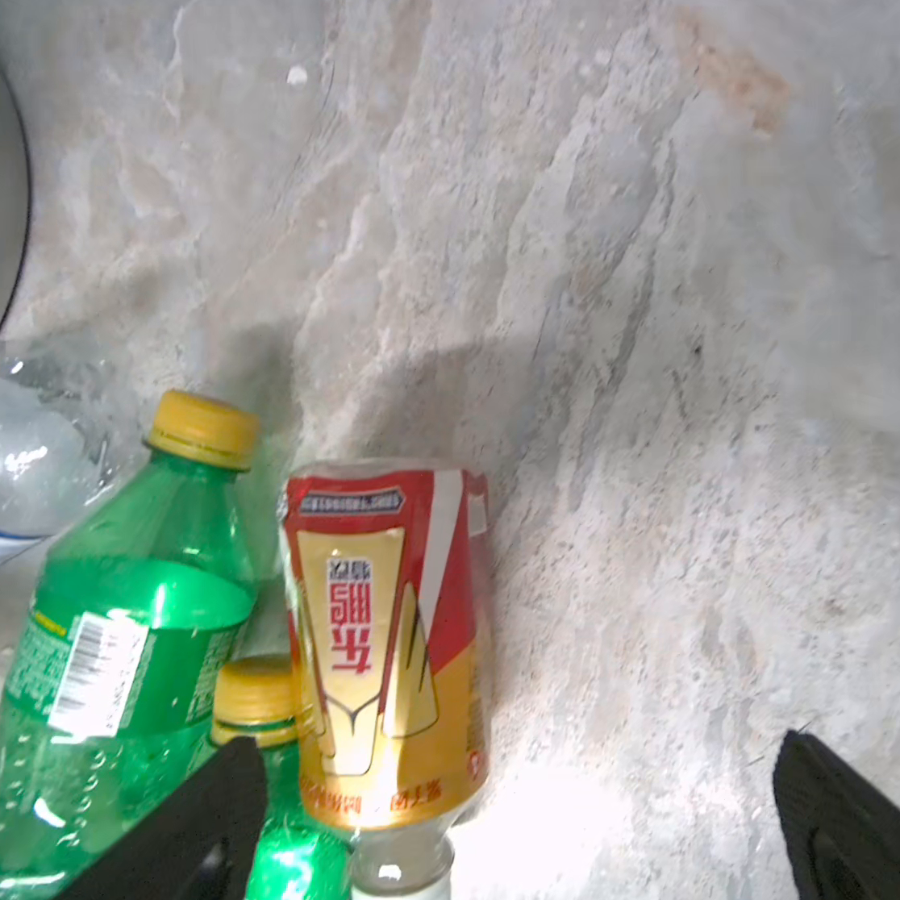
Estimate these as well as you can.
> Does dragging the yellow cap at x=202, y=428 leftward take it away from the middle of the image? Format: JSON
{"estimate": "yes"}
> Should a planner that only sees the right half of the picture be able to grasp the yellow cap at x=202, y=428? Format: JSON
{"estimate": "no"}
